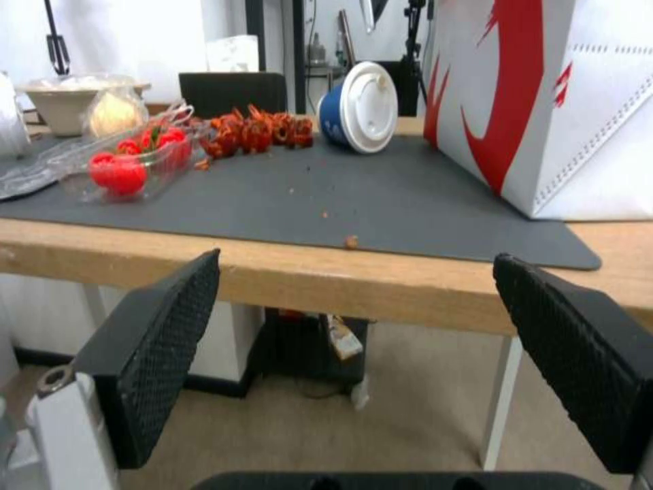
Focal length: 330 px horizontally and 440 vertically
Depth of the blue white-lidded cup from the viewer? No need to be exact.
427 millimeters
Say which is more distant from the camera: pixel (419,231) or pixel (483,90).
pixel (483,90)
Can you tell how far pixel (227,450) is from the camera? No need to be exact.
989 millimeters
